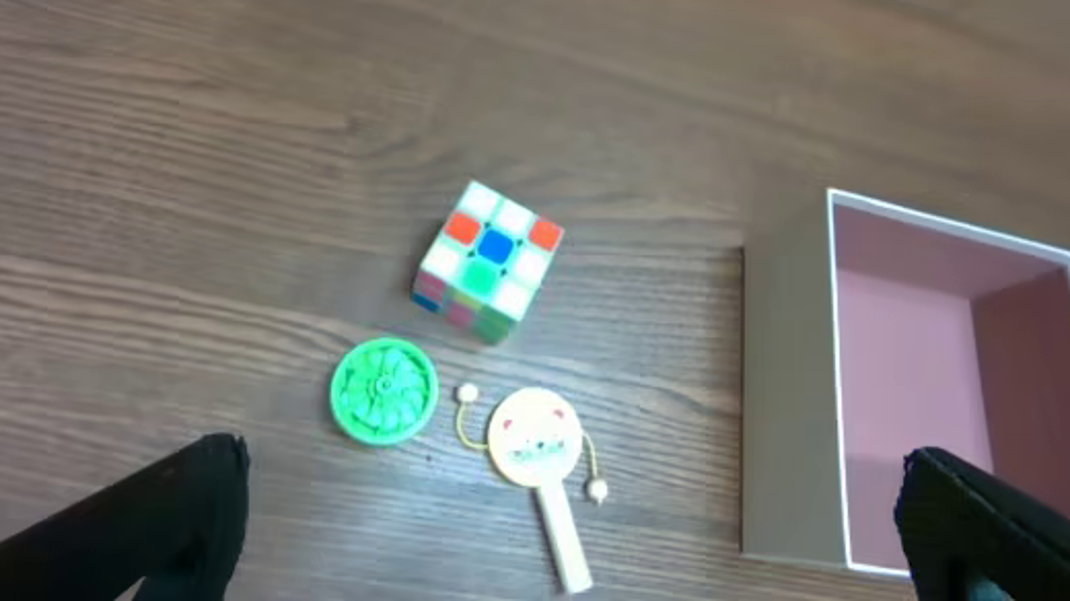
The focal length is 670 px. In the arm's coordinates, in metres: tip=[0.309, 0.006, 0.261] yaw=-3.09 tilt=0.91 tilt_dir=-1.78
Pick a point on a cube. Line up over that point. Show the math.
Cube: pixel (488, 258)
Spot straight below the gripper: (407, 508)
Gap right in the picture ≈ 0.023 m
Gap up in the picture ≈ 0.115 m
Picture right, in the arm's axes = (cos(yaw), sin(yaw)) = (cos(-3.09), sin(-3.09)) = (-0.999, -0.052)
Picture up, in the arm's axes = (-sin(yaw), cos(yaw)) = (0.052, -0.999)
Move = gap right × picture right + gap up × picture up = 0.023 × (-0.999, -0.052) + 0.115 × (0.052, -0.999) = (-0.017, -0.116) m
Target = tip + move = (0.309, 0.006) + (-0.017, -0.116) = (0.292, -0.110) m
Distance to move = √((-0.017)² + (-0.116)²) = 0.117 m
Lined up already (within 0.02 m)? 0.117 ≥ 0.02, so no
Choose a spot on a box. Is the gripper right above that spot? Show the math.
Box: pixel (929, 334)
Spot straight below the gripper: (407, 508)
Gap right in the picture ≈ 0.345 m
Gap up in the picture ≈ 0.116 m
Picture right, in the arm's axes = (cos(yaw), sin(yaw)) = (cos(-3.09), sin(-3.09)) = (-0.999, -0.052)
Picture up, in the arm's axes = (-sin(yaw), cos(yaw)) = (0.052, -0.999)
Move = gap right × picture right + gap up × picture up = 0.345 × (-0.999, -0.052) + 0.116 × (0.052, -0.999) = (-0.339, -0.134) m
Target = tip + move = (0.309, 0.006) + (-0.339, -0.134) = (-0.030, -0.128) m
Distance to move = √((-0.339)² + (-0.134)²) = 0.365 m
Lined up (within 0.02 m)? 0.365 ≥ 0.02, so no
